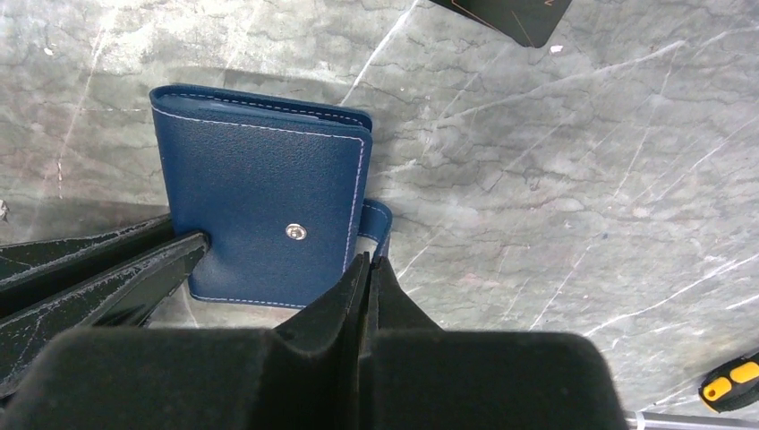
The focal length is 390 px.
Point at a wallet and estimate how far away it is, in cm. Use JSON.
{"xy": [264, 156], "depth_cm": 14.1}
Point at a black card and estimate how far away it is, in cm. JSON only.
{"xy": [525, 18], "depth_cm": 13.0}
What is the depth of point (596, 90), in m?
0.149
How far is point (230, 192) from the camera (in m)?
0.150
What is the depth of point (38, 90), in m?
0.136
